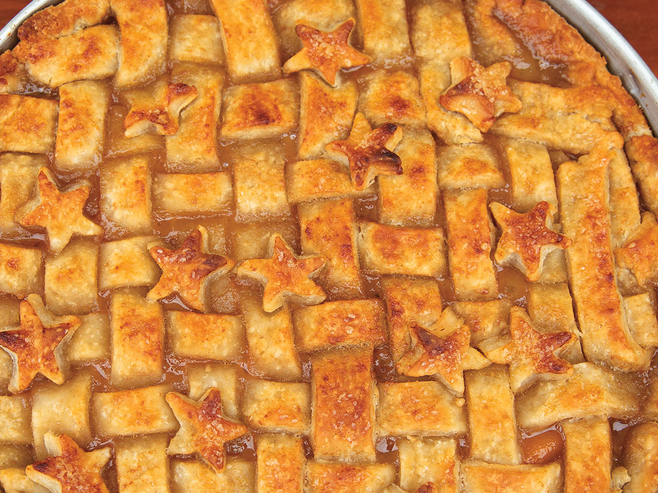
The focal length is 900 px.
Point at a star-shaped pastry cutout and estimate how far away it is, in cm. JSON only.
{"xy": [528, 349], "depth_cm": 32.4}
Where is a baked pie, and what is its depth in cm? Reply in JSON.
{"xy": [310, 310], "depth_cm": 33.0}
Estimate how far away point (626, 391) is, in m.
0.337
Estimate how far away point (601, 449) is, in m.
0.329
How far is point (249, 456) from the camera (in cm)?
33.2
